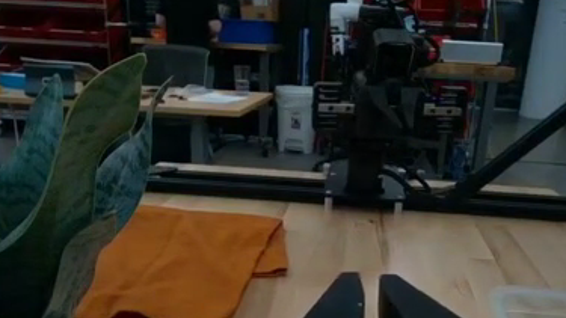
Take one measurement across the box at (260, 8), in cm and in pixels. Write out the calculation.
True size ≈ 33.2 cm
Opposite edges: (240, 8), (278, 8)
Size in the image = 278 - 240 = 38 px
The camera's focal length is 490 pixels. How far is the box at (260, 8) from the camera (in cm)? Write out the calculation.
Depth = focal length * true size / size in the image = 490 * 33.2 / 38 = 428.1 cm
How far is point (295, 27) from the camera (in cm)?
439.4
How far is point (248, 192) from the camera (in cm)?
77.7
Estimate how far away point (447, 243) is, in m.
0.640
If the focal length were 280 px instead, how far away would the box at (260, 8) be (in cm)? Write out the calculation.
Depth = focal length * true size / size in the image = 280 * 33.2 / 38 = 244.6 cm
